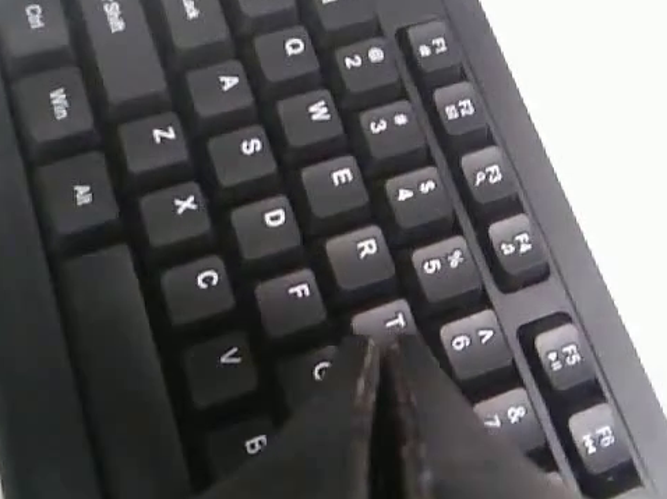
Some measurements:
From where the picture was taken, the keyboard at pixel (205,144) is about 17 cm away.
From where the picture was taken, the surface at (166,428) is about 15 cm away.
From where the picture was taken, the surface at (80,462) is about 15 cm away.
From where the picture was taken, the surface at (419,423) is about 8 cm away.
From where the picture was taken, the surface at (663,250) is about 20 cm away.
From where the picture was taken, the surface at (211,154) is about 17 cm away.
